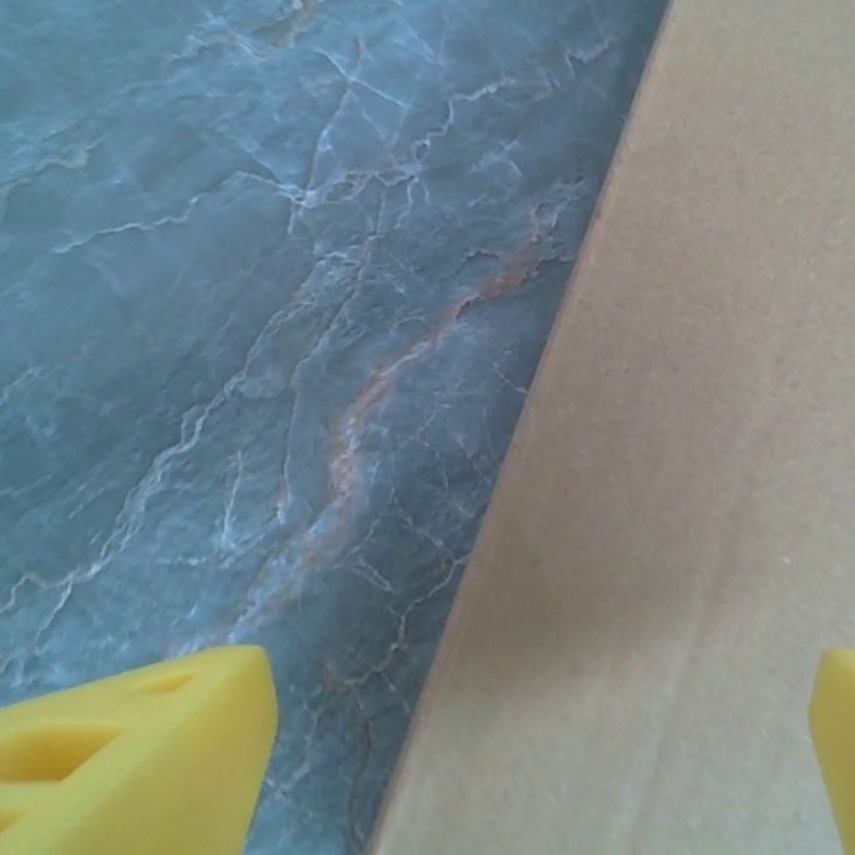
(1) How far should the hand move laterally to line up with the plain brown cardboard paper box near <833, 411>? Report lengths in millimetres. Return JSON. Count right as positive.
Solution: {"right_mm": 57}
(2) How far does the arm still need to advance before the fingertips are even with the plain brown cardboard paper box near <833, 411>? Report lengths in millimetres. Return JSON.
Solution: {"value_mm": 61}
